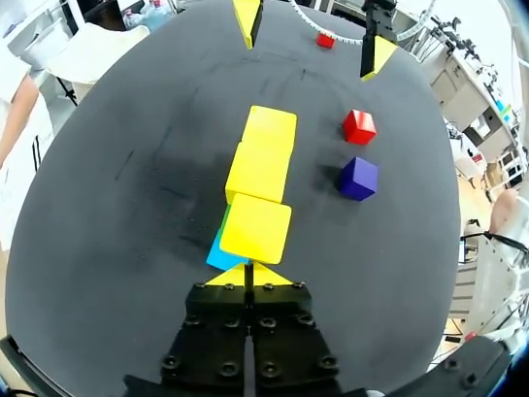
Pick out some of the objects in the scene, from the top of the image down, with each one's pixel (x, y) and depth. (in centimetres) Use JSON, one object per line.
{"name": "red cube", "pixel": [322, 40], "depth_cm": 30.8}
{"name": "red cube", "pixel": [358, 126], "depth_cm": 20.7}
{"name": "yellow cube", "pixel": [269, 127], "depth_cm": 12.5}
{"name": "yellow cube", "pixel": [257, 171], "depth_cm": 11.3}
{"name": "purple cube", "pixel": [358, 179], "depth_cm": 18.1}
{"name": "yellow cube", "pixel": [255, 228], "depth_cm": 10.0}
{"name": "blue cube", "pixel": [217, 258], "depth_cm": 15.1}

